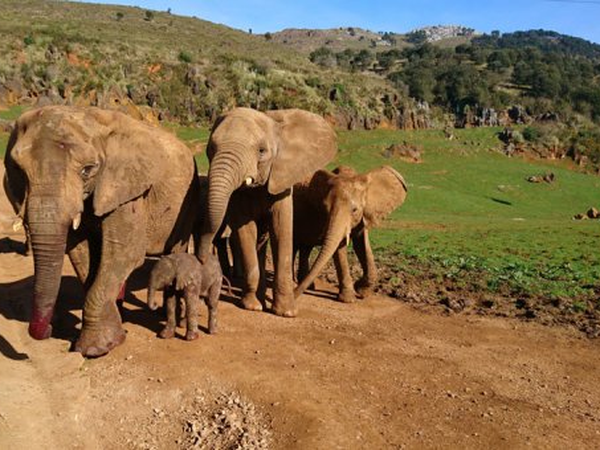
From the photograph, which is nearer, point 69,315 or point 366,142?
point 69,315

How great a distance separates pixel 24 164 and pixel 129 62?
4280 centimetres

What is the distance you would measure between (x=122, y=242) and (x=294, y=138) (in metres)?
3.17

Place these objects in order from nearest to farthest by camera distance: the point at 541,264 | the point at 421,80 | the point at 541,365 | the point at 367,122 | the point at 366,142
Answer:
the point at 541,365 → the point at 541,264 → the point at 366,142 → the point at 367,122 → the point at 421,80

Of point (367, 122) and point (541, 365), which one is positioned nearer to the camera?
point (541, 365)

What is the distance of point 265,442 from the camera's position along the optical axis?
4.77 metres

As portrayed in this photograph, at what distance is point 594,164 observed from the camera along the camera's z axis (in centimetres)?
4381

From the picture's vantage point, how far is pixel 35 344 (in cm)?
632

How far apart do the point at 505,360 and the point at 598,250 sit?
12.0 metres

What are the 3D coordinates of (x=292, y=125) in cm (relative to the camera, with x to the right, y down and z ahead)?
(-12, -144, 880)

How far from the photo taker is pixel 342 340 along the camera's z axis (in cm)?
748

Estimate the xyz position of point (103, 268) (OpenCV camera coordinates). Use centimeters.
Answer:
(-207, 46, 638)

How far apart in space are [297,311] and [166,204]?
2532 millimetres

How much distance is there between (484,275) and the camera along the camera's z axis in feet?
39.7

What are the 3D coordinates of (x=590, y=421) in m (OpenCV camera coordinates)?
(2.54, 1.73, 5.53)

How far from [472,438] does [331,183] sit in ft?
17.1

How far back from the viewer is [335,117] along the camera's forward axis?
46459 millimetres

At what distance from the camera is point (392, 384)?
6.12 metres

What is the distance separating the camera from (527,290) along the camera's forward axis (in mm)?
10715

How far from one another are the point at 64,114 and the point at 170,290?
7.64ft

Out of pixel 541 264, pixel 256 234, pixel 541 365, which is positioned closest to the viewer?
pixel 541 365

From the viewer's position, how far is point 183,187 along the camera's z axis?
7527 mm

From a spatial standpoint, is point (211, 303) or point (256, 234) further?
point (256, 234)
